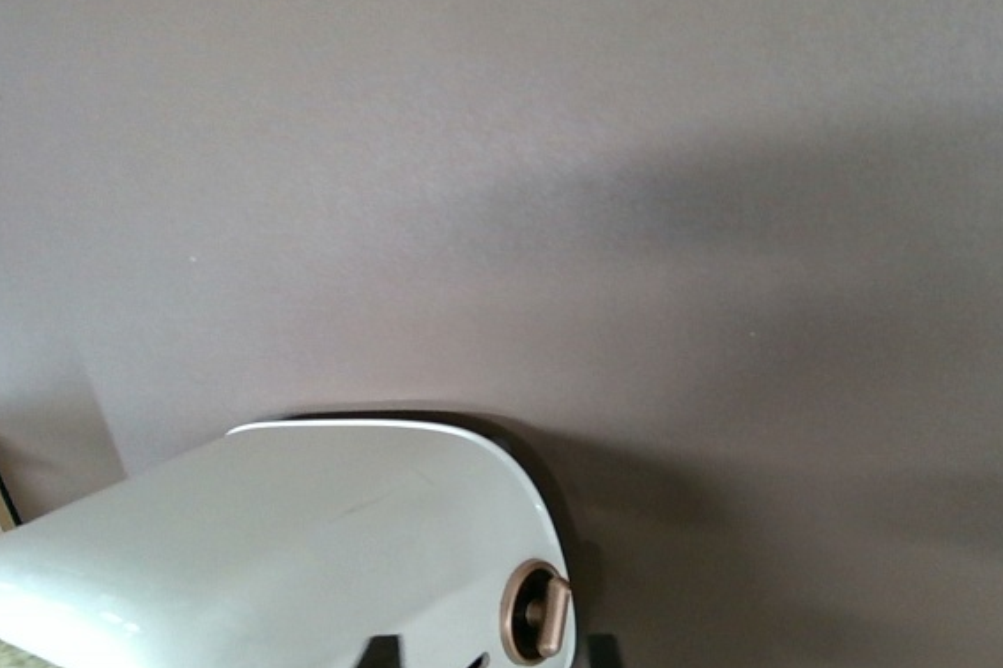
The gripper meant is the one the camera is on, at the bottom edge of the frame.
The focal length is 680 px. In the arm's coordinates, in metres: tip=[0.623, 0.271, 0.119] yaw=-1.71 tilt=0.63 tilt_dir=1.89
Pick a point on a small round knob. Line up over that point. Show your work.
Small round knob: at (542, 614)
Going straight down, the gripper lands at: (693, 456)
Error right in the picture ≈ -0.039 m
Error up in the picture ≈ -0.058 m
Picture right, in the arm's axes = (cos(yaw), sin(yaw)) = (cos(-1.71), sin(-1.71)) = (-0.139, -0.990)
Picture up, in the arm's axes = (-sin(yaw), cos(yaw)) = (0.990, -0.139)
Move = error right × picture right + error up × picture up = -0.039 × (-0.139, -0.990) + (-0.058) × (0.990, -0.139) = (-0.052, 0.047) m
New position = tip + move = (0.623, 0.271) + (-0.052, 0.047) = (0.571, 0.318) m
Length of the move = √((-0.052)² + 0.047²) = 0.070 m
Lined up to begin with (within 0.02 m)? 0.070 ≥ 0.02, so no
